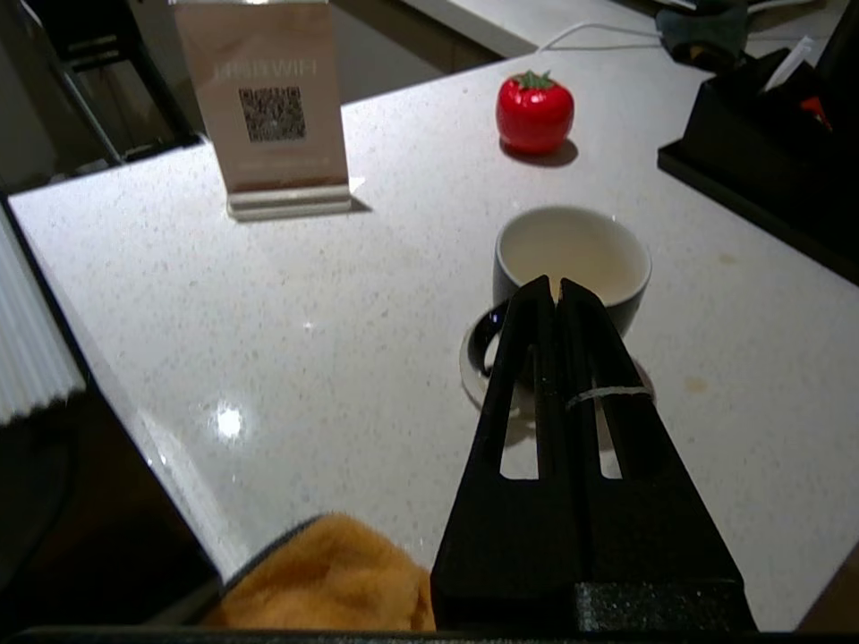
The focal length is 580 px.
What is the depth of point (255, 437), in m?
0.347
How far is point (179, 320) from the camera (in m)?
0.401
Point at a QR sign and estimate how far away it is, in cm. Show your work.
Pixel: (271, 104)
Edges: (245, 115), (303, 112)
Span in the image = sqrt((303 - 245)^2 + (115 - 112)^2) = 58 px
Actual span: about 4.3 cm
Depth = focal length * actual span / span in the image = 580 * 4.3 / 58 = 43.0 cm
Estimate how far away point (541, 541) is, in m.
0.073
